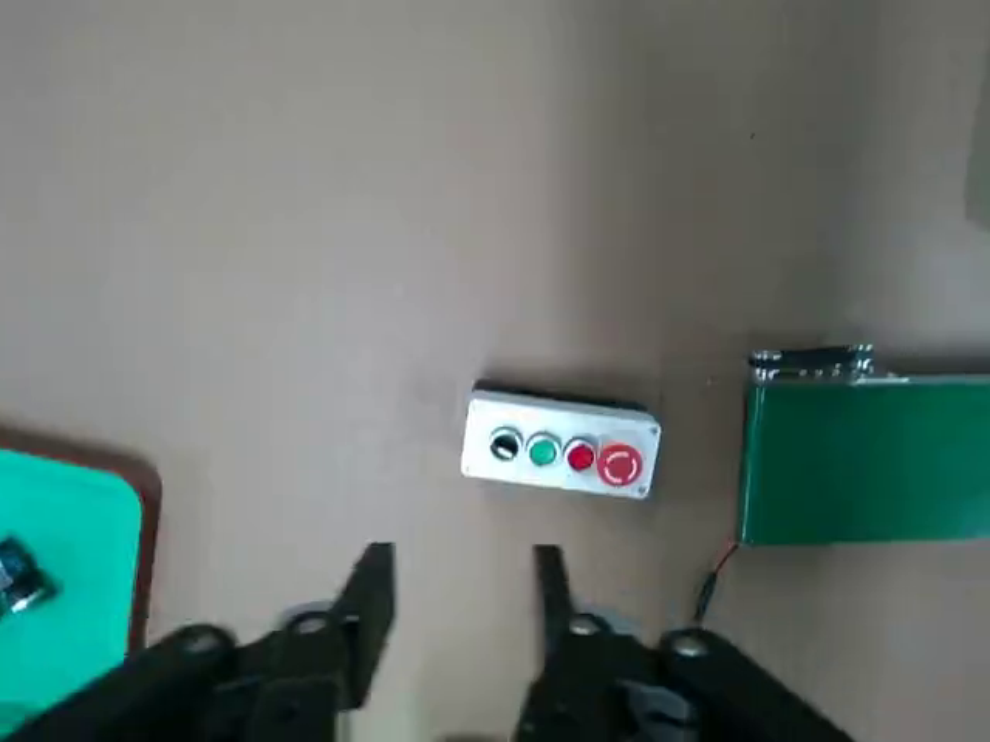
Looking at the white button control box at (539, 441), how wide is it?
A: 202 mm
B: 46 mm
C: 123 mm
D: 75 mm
D
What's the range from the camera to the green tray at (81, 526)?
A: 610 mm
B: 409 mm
A
